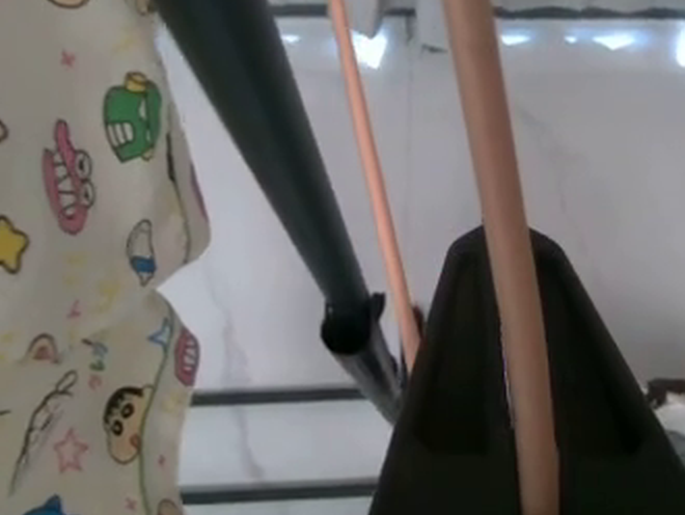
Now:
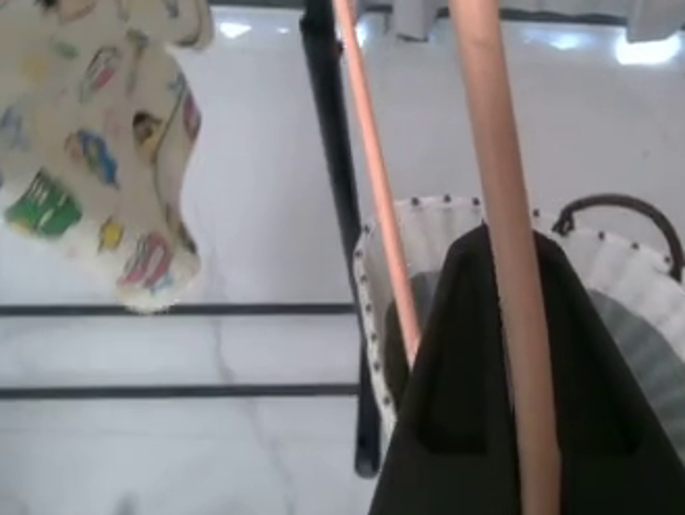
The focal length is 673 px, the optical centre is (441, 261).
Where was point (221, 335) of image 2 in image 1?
[246, 426]
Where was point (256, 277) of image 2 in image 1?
[277, 353]
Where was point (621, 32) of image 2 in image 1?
[684, 26]
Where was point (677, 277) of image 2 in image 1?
out of view
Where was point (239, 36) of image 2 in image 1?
hidden
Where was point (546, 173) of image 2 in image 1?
[600, 210]
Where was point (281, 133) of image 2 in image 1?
hidden
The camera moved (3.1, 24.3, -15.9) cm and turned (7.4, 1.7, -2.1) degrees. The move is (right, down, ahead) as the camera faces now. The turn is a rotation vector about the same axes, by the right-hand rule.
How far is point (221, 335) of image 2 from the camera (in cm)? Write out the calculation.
Same point in image 1: (246, 426)
Lens distortion: small
Without the rotation = (246, 426) rotated by (-7.4, -1.7, 2.1) degrees = (208, 516)
Shift in y = 516 - 335 = 181 px
Pixels from centre = 516 - 261 = 255 px
Depth = (focal length · move down - pixels from centre · move ahead) / shift = (673 · 24.3 - 255 · (-15.9)) / 181 = (16353.9 - (-4054.5)) / 181 = 20408.4 / 181 = 112.8 cm
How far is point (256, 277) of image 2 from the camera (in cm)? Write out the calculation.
Same point in image 1: (277, 353)
Lens distortion: small
Without the rotation = (277, 353) rotated by (-7.4, -1.7, 2.1) degrees = (246, 438)
Shift in y = 438 - 277 = 161 px
Pixels from centre = 438 - 261 = 177 px
Depth = (focal length · move down - pixels from centre · move ahead) / shift = (673 · 24.3 - 177 · (-15.9)) / 161 = (16353.9 - (-2814.3)) / 161 = 19168.2 / 161 = 119.1 cm
